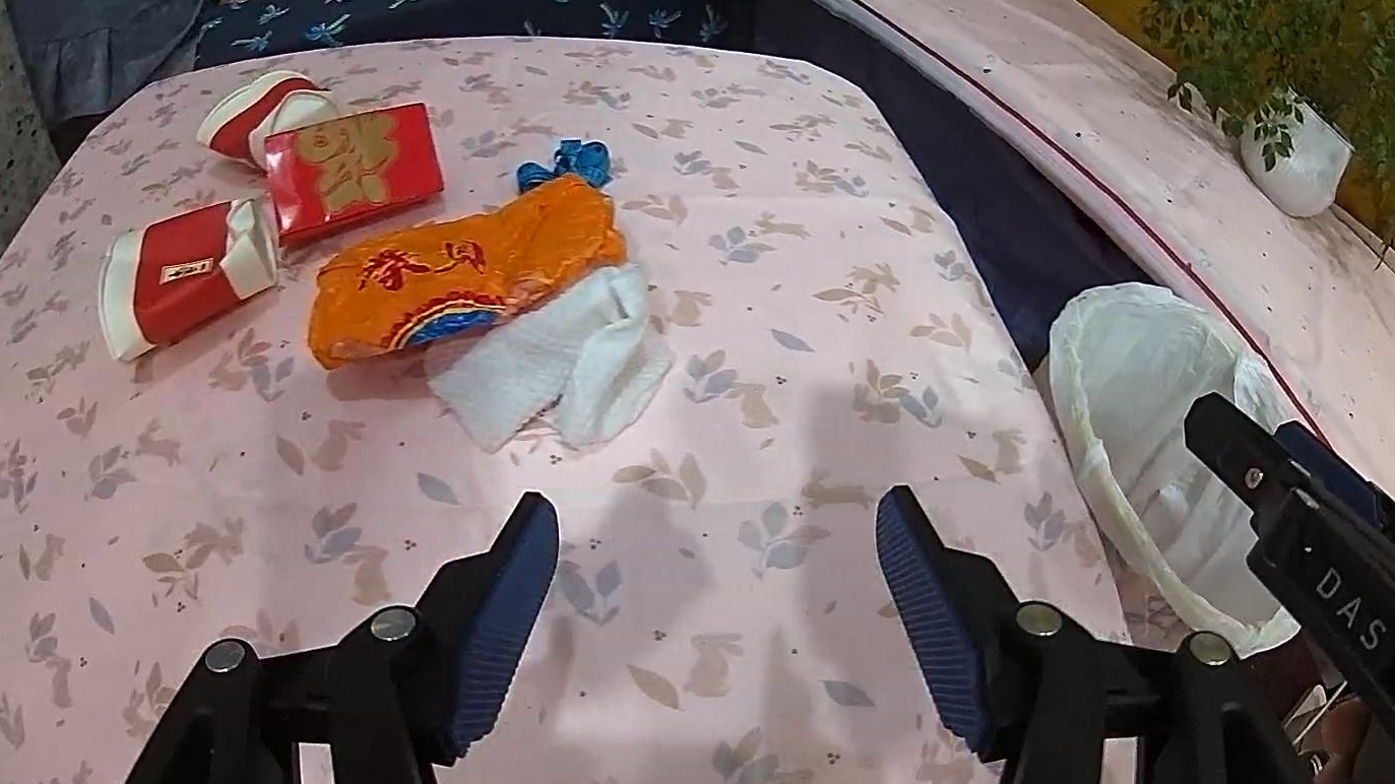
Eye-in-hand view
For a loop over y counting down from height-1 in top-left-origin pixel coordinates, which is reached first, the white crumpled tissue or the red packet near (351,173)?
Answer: The white crumpled tissue
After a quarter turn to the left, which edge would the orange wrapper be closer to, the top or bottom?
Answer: Bottom
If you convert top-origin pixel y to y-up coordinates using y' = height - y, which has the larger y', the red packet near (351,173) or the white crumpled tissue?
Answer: The red packet
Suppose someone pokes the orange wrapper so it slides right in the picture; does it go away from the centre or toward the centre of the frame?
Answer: Toward the centre
